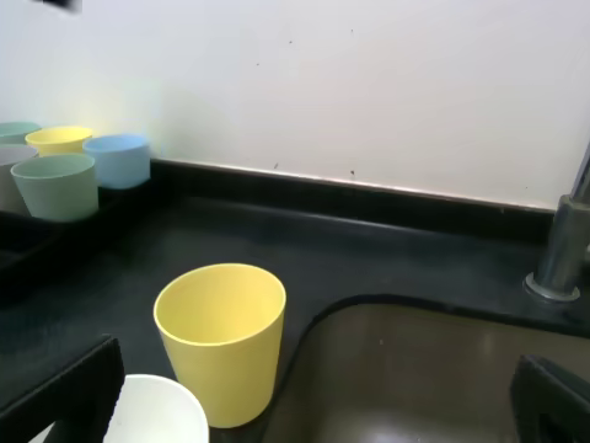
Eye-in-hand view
Q1. the yellow cup at (221, 305) how wide
No need to be exact.
A1. about 3 inches

Q2. Order the yellow cup at (221, 305) and the faucet at (579, 244) by distance to the camera: which is closest?
A2. the yellow cup

Q3. What is the longest dimension of the yellow cup at (221, 305)? No need to be exact.
A3. about 4 inches

Q4. What's the camera's distance to the blue cup at (117, 151)? No need to be exact.
A4. about 19 inches

Q5. From the blue cup at (117, 151), how far is the yellow cup at (221, 305)? No need to be exact.
A5. about 12 inches

